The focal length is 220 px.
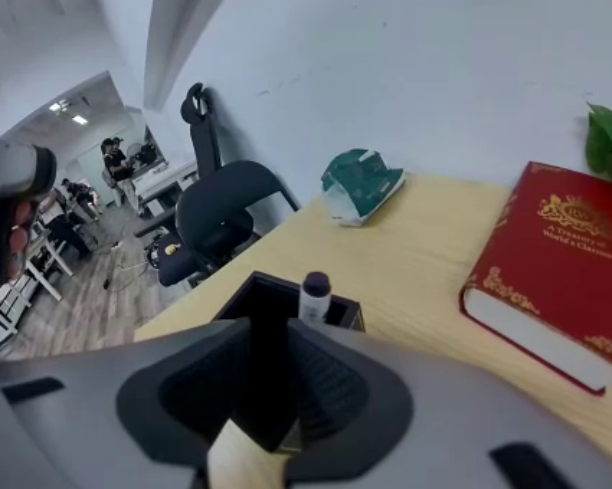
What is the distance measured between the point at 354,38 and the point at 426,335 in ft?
1.642

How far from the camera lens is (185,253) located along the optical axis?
39.72 inches

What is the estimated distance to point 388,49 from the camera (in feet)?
0.980

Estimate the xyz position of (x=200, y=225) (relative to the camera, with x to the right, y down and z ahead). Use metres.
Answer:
(-0.380, -0.065, 0.728)

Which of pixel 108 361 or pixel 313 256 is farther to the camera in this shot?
pixel 313 256

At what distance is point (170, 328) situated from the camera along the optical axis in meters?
0.312

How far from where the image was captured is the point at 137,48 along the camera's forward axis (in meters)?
0.753

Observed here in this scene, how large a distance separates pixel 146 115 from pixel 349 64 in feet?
9.236

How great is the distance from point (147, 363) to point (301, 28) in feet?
2.014

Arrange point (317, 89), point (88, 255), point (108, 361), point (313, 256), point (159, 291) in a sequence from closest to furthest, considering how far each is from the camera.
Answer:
point (108, 361) → point (313, 256) → point (317, 89) → point (159, 291) → point (88, 255)

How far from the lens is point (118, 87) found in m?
1.553

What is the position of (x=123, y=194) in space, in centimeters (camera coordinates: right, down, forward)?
(-329.5, -82.9, 303.1)

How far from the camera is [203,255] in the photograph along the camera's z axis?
0.800m

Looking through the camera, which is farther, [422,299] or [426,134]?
[426,134]

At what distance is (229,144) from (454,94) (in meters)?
1.077

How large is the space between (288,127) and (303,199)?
0.300 m

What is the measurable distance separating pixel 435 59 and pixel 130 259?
292.9 centimetres

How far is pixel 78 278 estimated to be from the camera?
210.8cm

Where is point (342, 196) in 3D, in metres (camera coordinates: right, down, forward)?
(0.058, -0.075, 0.341)

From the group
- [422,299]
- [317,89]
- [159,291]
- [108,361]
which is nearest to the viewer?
[108,361]

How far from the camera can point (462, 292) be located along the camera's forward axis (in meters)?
0.199

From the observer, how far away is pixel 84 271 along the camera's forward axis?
2213mm

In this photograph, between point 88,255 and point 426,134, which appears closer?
point 426,134
